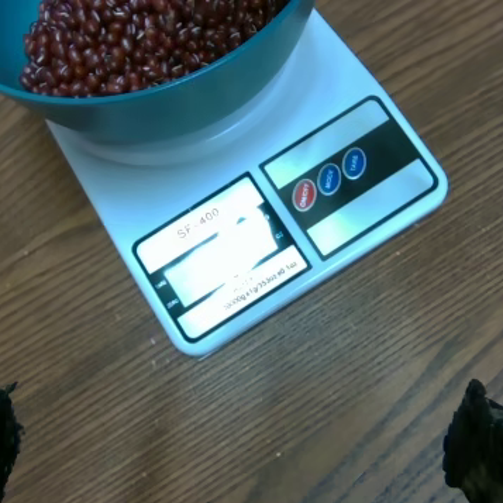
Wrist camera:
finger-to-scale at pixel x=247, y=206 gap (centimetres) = 14
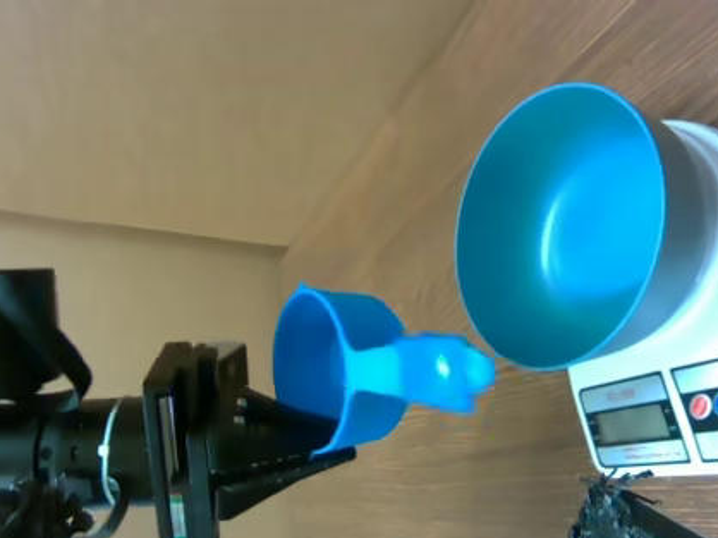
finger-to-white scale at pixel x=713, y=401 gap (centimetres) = 31
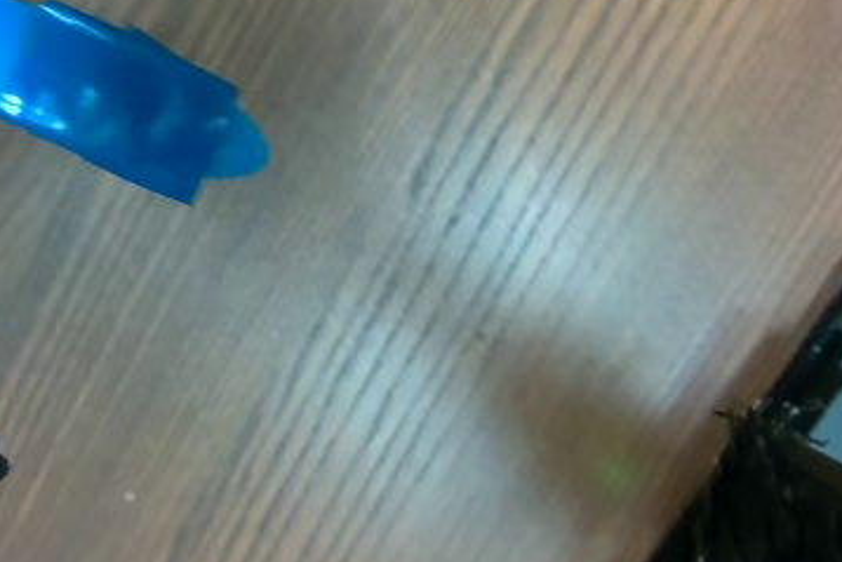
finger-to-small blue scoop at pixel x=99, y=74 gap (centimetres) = 8
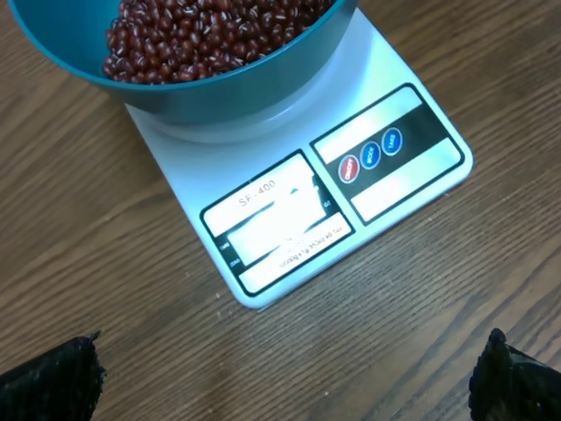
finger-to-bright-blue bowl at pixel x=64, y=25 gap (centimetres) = 19
